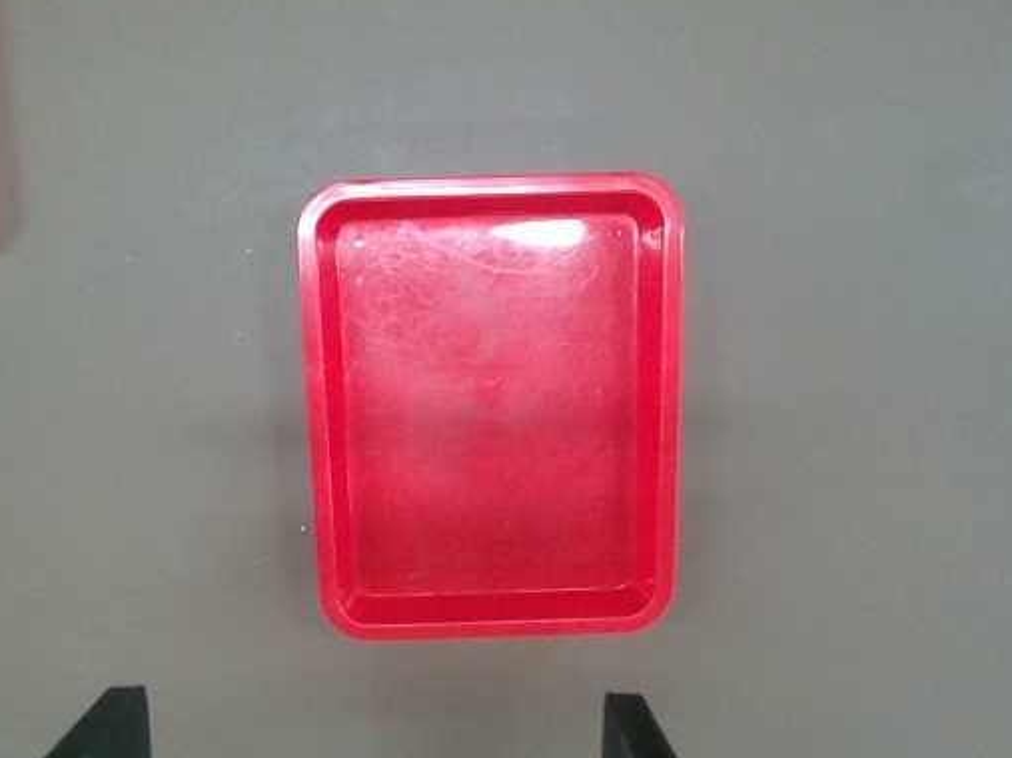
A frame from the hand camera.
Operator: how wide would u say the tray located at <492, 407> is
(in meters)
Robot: Probably around 0.266 meters.
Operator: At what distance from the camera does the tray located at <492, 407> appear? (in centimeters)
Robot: Estimated at 57.8 centimeters.
